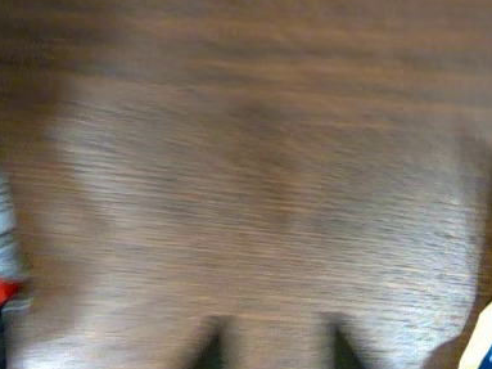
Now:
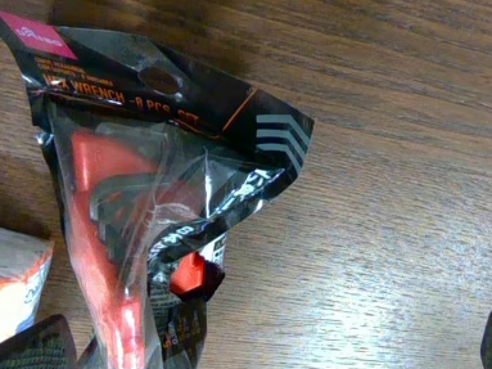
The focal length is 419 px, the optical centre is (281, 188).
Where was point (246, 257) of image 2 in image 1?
[44, 266]
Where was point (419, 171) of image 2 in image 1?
[223, 121]
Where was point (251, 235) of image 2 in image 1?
[37, 237]
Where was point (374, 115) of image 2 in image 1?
[123, 46]
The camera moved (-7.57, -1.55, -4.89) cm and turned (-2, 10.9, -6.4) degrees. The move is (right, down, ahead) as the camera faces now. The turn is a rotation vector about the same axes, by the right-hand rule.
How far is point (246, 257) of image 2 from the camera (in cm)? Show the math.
Match in image 1: (44, 266)
Lens distortion: small
With the camera's turn undone = (44, 266) rotated by (2, -10.9, 6.4) degrees = (-82, 226)
Parallax in x = -82 − 246 = -328 px
Pixels from centre = -82 − 281 = -363 px
Depth = (focal length × move right − pixels from centre × move ahead) ÷ parallax = (419 × (-7.57) − (-363) × (-4.89)) ÷ (-328) = (-3171.83 − 1775.07) ÷ (-328) = -4946.9 ÷ (-328) = 15.1 cm
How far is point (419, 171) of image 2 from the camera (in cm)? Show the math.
Match in image 1: (223, 121)
Lens distortion: small
With the camera's turn undone = (223, 121) rotated by (2, -10.9, 6.4) degrees = (147, 92)
Parallax in x = 147 − 419 = -272 px
Pixels from centre = 147 − 281 = -134 px
Depth = (focal length × move right − pixels from centre × move ahead) ÷ parallax = (419 × (-7.57) − (-134) × (-4.89)) ÷ (-272) = (-3171.83 − 655.26) ÷ (-272) = -3827.09 ÷ (-272) = 14.1 cm
